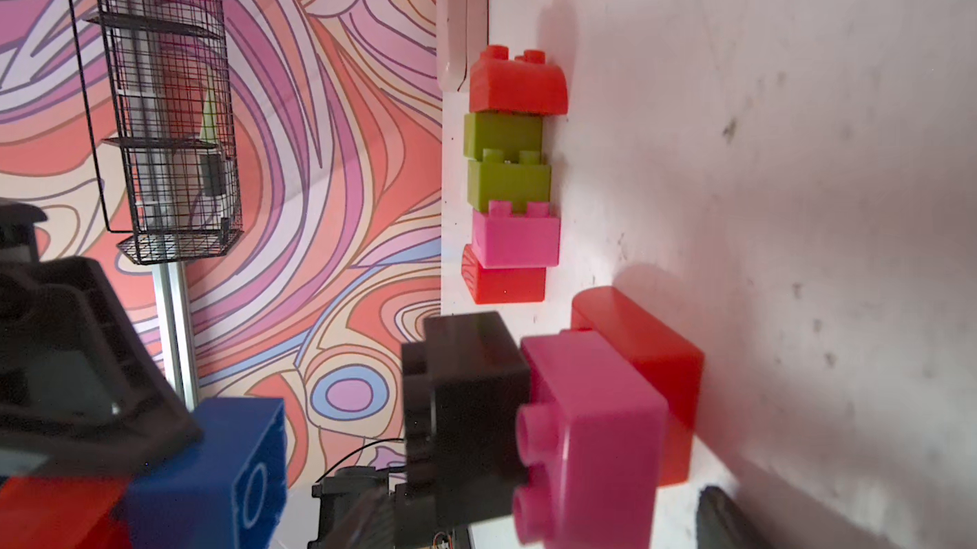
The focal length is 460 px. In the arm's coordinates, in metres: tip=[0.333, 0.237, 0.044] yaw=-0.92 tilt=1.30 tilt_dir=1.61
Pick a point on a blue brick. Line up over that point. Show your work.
Blue brick: at (208, 509)
Where the gripper would land: (551, 513)
Gap right in the image ≈ -0.023 m
Gap up in the image ≈ 0.000 m
Image right, in the arm's axes = (cos(yaw), sin(yaw)) = (cos(-0.92), sin(-0.92)) = (0.606, -0.796)
Image up, in the arm's axes = (-sin(yaw), cos(yaw)) = (0.796, 0.606)
Move = gap right × image right + gap up × image up = -0.023 × (0.606, -0.796) + 0.000 × (0.796, 0.606) = (-0.014, 0.018) m
Goal = tip + move = (0.333, 0.237) + (-0.014, 0.018) = (0.319, 0.255) m
Distance to move = √((-0.014)² + 0.018²) = 0.023 m
Already lined up (within 0.02 m)? 0.023 ≥ 0.02, so no
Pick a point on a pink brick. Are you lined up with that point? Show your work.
Pink brick: at (589, 445)
Where the gripper would land: (551, 513)
Gap right in the image ≈ 0.015 m
Gap up in the image ≈ 0.016 m
Image right, in the arm's axes = (cos(yaw), sin(yaw)) = (cos(-0.92), sin(-0.92)) = (0.606, -0.796)
Image up, in the arm's axes = (-sin(yaw), cos(yaw)) = (0.796, 0.606)
Move = gap right × image right + gap up × image up = 0.015 × (0.606, -0.796) + 0.016 × (0.796, 0.606) = (0.022, -0.002) m
Goal = tip + move = (0.333, 0.237) + (0.022, -0.002) = (0.355, 0.235) m
Distance to move = √(0.022² + (-0.002)²) = 0.022 m
Lined up (within 0.02 m)? 0.022 ≥ 0.02, so no
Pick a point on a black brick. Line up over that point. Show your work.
Black brick: at (474, 402)
Where the gripper would land: (551, 513)
Gap right in the image ≈ -0.003 m
Gap up in the image ≈ 0.020 m
Image right, in the arm's axes = (cos(yaw), sin(yaw)) = (cos(-0.92), sin(-0.92)) = (0.606, -0.796)
Image up, in the arm's axes = (-sin(yaw), cos(yaw)) = (0.796, 0.606)
Move = gap right × image right + gap up × image up = -0.003 × (0.606, -0.796) + 0.020 × (0.796, 0.606) = (0.014, 0.015) m
Goal = tip + move = (0.333, 0.237) + (0.014, 0.015) = (0.347, 0.252) m
Distance to move = √(0.014² + 0.015²) = 0.021 m
Already lined up (within 0.02 m)? 0.021 ≥ 0.02, so no
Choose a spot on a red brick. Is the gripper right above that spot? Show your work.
Red brick: at (659, 366)
Where the gripper would land: (551, 513)
Gap right in the image ≈ 0.003 m
Gap up in the image ≈ 0.027 m
Image right, in the arm's axes = (cos(yaw), sin(yaw)) = (cos(-0.92), sin(-0.92)) = (0.606, -0.796)
Image up, in the arm's axes = (-sin(yaw), cos(yaw)) = (0.796, 0.606)
Move = gap right × image right + gap up × image up = 0.003 × (0.606, -0.796) + 0.027 × (0.796, 0.606) = (0.023, 0.014) m
Goal = tip + move = (0.333, 0.237) + (0.023, 0.014) = (0.356, 0.251) m
Distance to move = √(0.023² + 0.014²) = 0.027 m
Lined up (within 0.02 m)? 0.027 ≥ 0.02, so no
